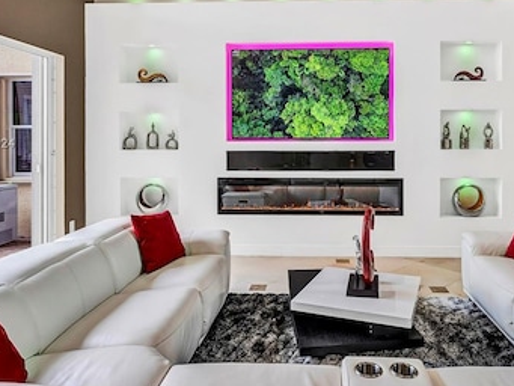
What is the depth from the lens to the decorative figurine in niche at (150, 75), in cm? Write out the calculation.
Edge pixels: (136, 77), (167, 77)
Physical size across the line of sight ≈ 35.1 cm
Apparent size = 167 - 136 = 31 px
Focal length ≈ 450 px
Depth = focal length × physical size / apparent size = 450 × 35.1 / 31 = 509.5 cm
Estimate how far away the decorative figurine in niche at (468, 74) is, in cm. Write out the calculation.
Edge pixels: (453, 76), (484, 76)
Physical size across the line of sight ≈ 35.2 cm
Apparent size = 484 - 453 = 31 px
Depth = focal length × physical size / apparent size = 450 × 35.2 / 31 = 511.0 cm
